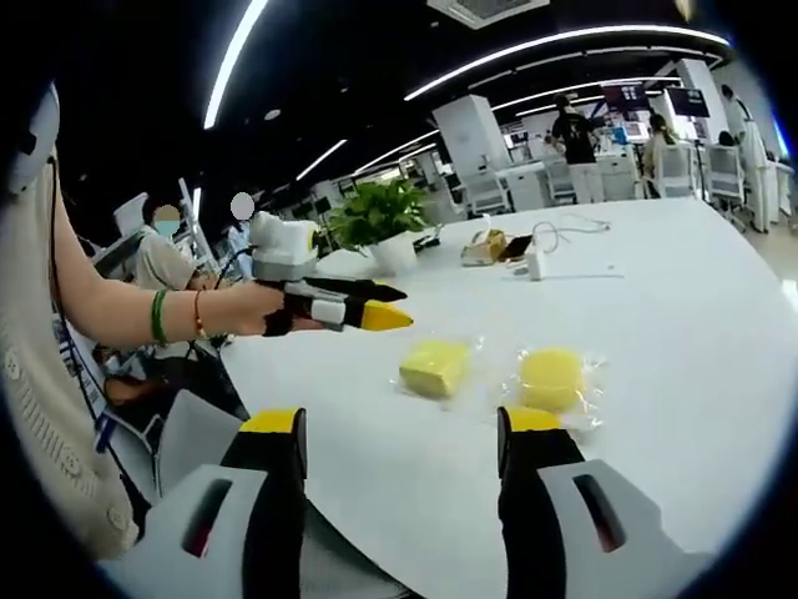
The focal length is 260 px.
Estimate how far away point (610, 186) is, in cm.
201.6
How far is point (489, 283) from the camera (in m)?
0.591
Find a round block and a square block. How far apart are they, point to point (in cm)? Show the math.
Round block: at (552, 377), depth ≈ 24.8 cm
Square block: at (434, 367), depth ≈ 34.9 cm
Offset in the image plane ≈ 12.4 cm
Depth offset = 34.9 − 24.8 = 10.1 cm
Distance = √(offset in the image plane² + depth offset²) = √(12.4² + 10.1²) = 16.0 cm
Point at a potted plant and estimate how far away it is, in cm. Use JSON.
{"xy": [380, 212], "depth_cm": 77.7}
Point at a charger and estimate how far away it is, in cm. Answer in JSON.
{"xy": [539, 265], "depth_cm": 49.4}
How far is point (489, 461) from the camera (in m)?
0.230
